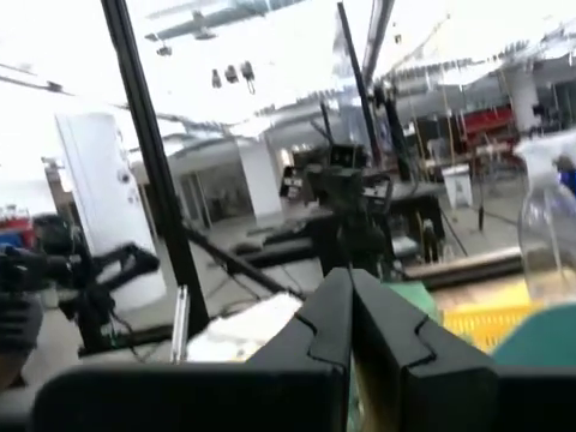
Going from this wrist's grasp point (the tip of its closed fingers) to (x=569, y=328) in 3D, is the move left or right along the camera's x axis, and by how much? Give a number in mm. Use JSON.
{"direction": "right", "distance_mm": 220}

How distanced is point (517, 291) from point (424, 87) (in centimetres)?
484.7

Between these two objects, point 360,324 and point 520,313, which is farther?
point 520,313

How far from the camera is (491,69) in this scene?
185.99 inches

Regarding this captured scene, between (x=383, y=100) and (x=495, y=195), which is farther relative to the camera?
(x=495, y=195)

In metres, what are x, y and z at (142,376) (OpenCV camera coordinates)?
(-0.013, 0.015, 0.036)

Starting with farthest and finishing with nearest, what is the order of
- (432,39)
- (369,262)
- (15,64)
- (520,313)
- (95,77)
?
(432,39) > (95,77) > (15,64) > (369,262) > (520,313)

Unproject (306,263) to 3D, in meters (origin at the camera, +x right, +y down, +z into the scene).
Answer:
(0.066, 0.161, 1.325)

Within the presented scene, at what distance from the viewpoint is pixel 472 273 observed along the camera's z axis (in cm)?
75.2

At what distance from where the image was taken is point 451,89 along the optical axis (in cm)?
489.6

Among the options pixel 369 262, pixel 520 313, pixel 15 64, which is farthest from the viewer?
pixel 15 64

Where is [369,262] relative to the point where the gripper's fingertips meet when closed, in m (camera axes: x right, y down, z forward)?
(0.143, 0.072, 0.655)

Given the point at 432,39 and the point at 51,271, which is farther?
the point at 432,39

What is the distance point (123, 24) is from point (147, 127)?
0.642 ft

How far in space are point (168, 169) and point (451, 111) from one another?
4953mm

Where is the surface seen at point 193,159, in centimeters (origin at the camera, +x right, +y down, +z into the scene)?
(-111.8, -68.3, 479.1)

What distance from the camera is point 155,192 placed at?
795mm

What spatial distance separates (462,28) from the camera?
184.86 inches

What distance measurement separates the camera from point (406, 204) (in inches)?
47.75

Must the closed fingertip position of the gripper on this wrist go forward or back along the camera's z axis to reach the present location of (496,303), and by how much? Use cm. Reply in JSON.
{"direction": "forward", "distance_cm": 51.7}

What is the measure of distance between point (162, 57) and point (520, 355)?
4902 millimetres

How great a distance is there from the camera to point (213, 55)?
4.54 metres

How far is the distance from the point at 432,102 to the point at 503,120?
0.95m

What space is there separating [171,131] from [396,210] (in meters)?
4.03

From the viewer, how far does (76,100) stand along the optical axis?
175.47 inches

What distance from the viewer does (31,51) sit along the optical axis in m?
3.86

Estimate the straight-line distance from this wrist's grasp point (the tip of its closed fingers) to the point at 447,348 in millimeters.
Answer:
47
